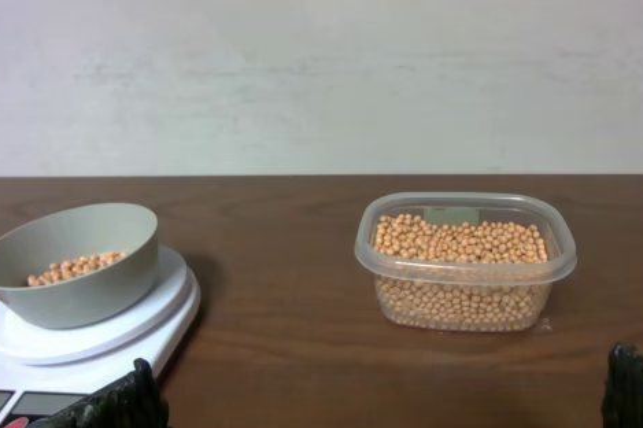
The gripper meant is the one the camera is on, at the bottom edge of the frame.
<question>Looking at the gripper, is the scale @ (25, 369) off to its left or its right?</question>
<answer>left</answer>
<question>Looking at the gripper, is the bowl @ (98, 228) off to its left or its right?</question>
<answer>left</answer>
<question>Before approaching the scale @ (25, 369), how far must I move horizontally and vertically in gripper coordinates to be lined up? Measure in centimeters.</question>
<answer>left by 23.8 cm, down by 13.1 cm</answer>
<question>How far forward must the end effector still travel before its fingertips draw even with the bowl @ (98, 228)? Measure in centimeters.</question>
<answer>27.1 cm</answer>
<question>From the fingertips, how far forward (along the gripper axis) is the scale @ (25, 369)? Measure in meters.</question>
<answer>0.164 m</answer>
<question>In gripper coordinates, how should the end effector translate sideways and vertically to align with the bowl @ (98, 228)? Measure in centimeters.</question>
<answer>left by 23.3 cm, down by 7.1 cm</answer>
